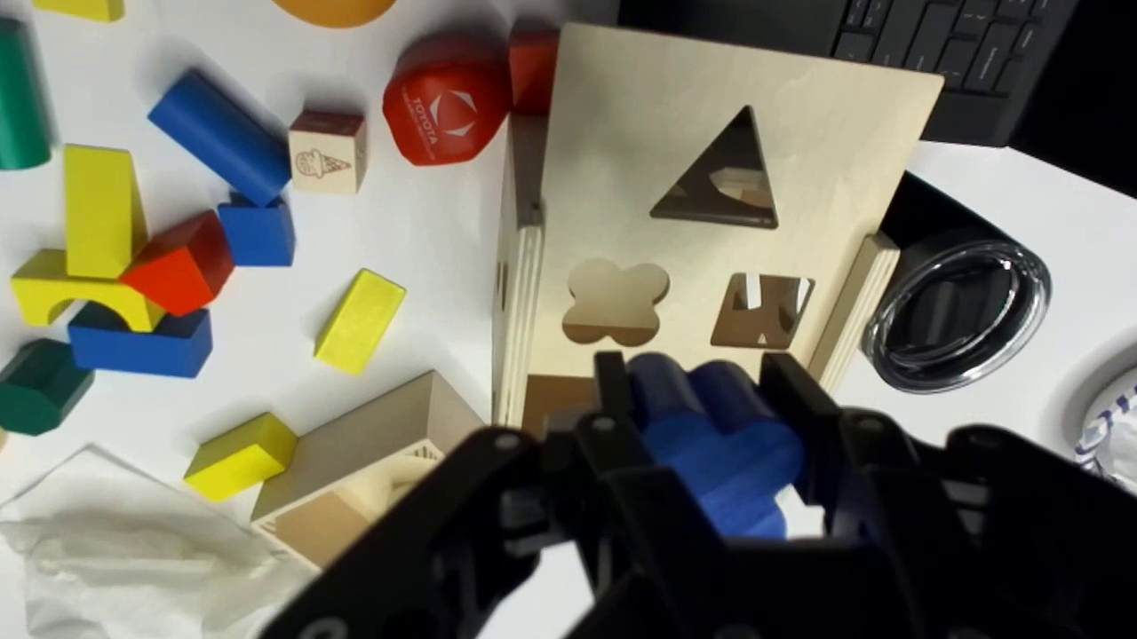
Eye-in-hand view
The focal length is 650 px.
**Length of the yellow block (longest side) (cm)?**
roughly 6.4cm

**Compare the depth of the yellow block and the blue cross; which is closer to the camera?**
the blue cross

